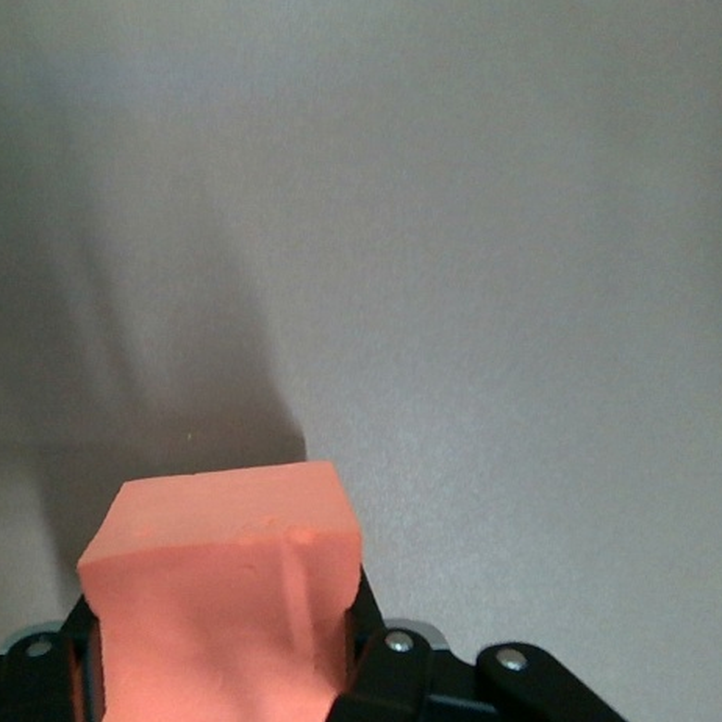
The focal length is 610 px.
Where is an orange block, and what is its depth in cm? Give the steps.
Location: (218, 574)
Edge pixels: (88, 600), (352, 600)
Apparent span = 352 - 88 = 264 px
True span ≈ 5.6 cm
Depth = focal length × true span / apparent span = 610 × 5.6 / 264 = 12.9 cm
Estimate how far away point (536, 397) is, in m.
0.207
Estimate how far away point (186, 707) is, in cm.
12.7
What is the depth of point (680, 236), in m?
0.208
